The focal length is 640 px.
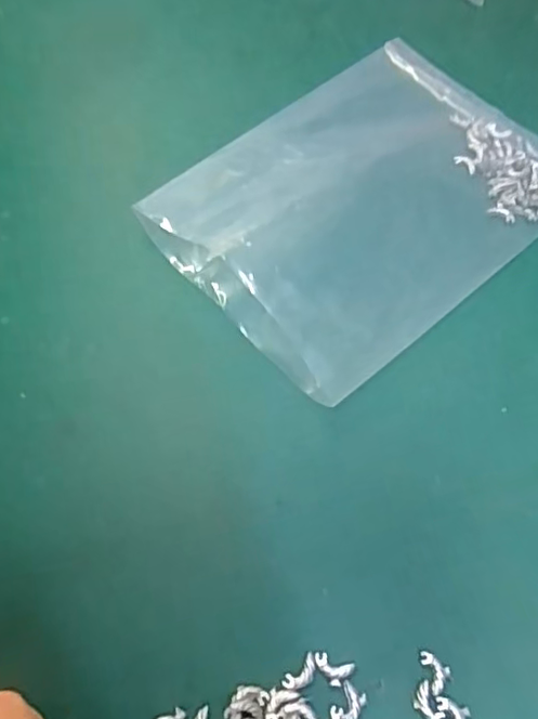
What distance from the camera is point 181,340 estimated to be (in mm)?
295

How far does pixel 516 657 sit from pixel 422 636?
3.5 centimetres

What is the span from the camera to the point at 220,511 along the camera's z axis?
0.264 m

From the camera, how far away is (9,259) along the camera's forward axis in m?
0.311

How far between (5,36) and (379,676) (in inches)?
15.54

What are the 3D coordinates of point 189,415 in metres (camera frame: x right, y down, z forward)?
(-0.034, 0.024, 0.280)

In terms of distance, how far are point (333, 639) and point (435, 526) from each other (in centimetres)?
5.9

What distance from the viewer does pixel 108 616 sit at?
24.7 cm

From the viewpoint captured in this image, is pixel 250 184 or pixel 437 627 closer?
pixel 437 627

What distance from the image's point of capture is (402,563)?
254 mm

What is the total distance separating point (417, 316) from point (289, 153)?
10.4cm

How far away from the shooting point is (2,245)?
1.034 feet

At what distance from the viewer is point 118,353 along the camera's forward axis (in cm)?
29.4

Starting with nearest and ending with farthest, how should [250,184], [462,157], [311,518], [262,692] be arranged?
[262,692]
[311,518]
[250,184]
[462,157]

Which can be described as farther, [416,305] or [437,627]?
[416,305]

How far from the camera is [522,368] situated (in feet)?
0.946

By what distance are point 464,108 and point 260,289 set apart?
0.177 meters

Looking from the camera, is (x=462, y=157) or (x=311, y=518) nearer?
(x=311, y=518)

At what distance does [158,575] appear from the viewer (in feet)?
0.833

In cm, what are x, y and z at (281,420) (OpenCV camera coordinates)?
(0.6, 2.6, 27.8)

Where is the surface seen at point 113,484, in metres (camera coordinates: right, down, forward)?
(-0.064, 0.051, 0.267)

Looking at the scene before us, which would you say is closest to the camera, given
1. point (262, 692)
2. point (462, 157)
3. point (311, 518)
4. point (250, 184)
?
point (262, 692)

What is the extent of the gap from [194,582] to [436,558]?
0.095 meters
